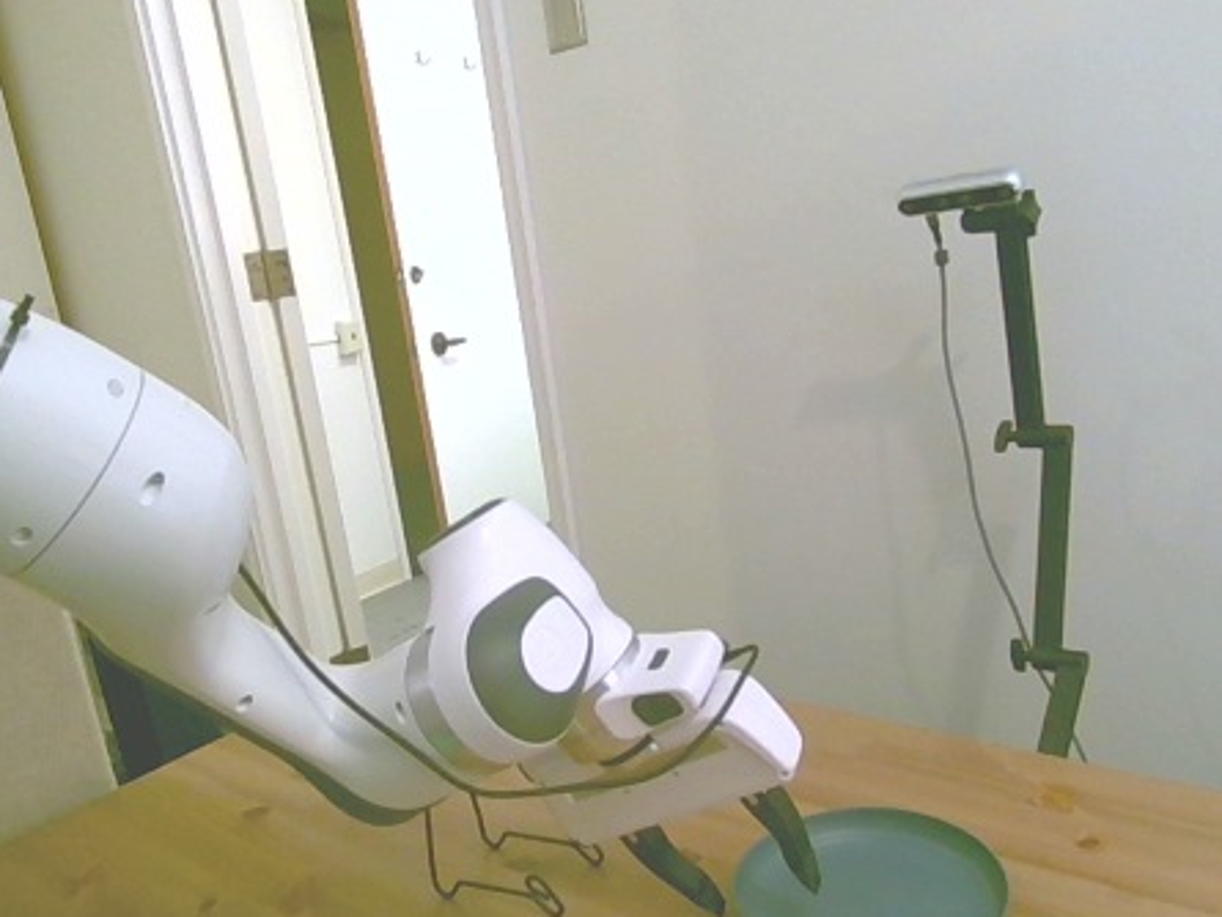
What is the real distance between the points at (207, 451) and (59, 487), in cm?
6.5
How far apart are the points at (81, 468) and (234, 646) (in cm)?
17.5
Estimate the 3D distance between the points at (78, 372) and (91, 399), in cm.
1.3
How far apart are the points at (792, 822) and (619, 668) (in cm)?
16.5
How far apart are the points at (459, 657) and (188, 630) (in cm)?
14.2
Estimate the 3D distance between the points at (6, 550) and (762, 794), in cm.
46.7
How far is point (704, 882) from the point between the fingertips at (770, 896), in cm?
4.9
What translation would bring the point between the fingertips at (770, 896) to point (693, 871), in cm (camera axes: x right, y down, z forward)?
-5.4, -1.3, 1.3
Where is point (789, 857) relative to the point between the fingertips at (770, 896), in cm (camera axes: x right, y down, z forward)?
0.7, -4.1, -4.2
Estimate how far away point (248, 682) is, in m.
0.592
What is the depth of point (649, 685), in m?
0.676
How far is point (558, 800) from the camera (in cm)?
77.2
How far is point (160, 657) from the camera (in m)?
0.535
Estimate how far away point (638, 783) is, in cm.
73.4
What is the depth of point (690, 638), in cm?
70.6
